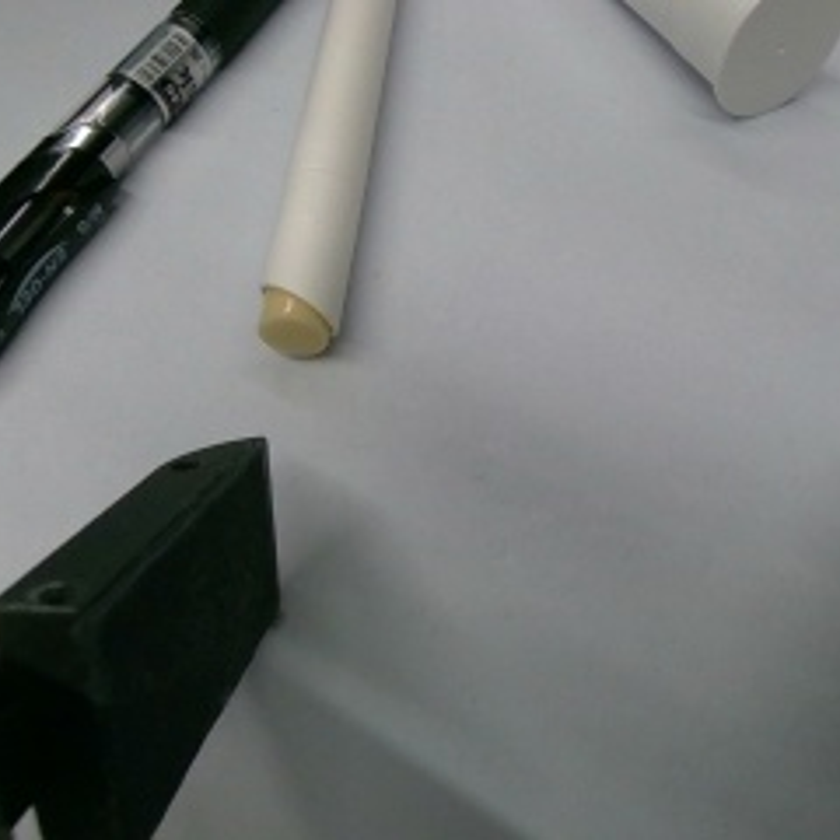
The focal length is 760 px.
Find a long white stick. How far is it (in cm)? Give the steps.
Pixel: (334, 166)
Edge pixels: (293, 169), (365, 183)
Apparent size = sqrt((365 - 293)^2 + (183 - 169)^2) = 73 px
Physical size ≈ 1.1 cm
Distance = focal length * physical size / apparent size = 760 * 1.1 / 73 = 11.5 cm
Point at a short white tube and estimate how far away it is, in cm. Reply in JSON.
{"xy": [747, 40], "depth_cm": 12.7}
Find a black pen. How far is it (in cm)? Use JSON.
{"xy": [22, 246], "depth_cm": 11.9}
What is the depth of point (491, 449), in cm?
11.1
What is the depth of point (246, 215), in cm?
13.2
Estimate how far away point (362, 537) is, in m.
0.104
